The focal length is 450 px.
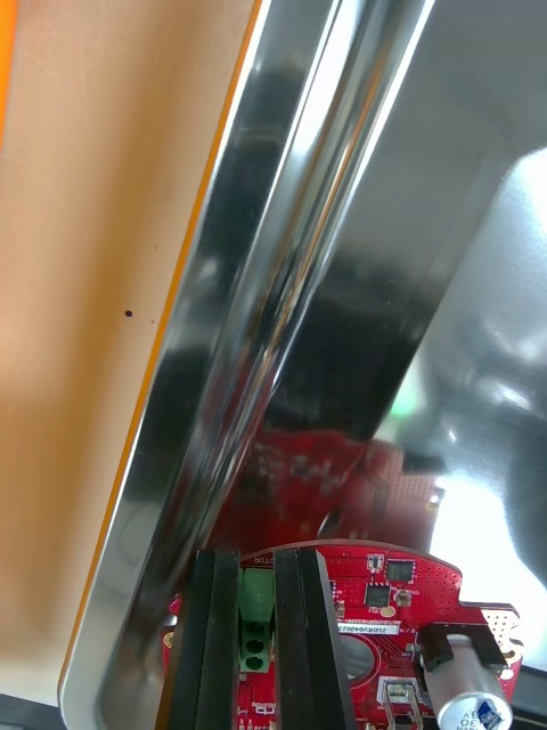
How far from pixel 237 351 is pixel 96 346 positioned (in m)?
0.04

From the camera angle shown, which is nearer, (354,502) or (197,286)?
(197,286)

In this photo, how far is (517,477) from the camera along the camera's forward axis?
0.12 meters

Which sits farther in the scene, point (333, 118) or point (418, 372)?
point (418, 372)

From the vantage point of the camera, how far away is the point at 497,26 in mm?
87

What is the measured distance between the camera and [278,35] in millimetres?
63

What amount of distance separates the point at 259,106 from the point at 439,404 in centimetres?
8.5

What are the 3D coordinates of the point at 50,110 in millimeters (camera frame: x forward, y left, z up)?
(96, 46, 53)

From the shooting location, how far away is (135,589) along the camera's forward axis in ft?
0.33

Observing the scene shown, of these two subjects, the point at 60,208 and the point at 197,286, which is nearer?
the point at 197,286

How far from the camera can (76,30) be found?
3.55 inches

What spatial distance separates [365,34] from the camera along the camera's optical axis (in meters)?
0.08

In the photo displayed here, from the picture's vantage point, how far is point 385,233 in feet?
0.33

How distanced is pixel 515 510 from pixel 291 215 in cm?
10.9

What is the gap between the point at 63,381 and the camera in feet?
0.39

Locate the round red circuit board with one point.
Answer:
(388, 599)

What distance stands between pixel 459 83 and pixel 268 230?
2.13 inches

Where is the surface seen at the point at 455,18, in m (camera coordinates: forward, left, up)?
(0.086, -0.038, 0.065)
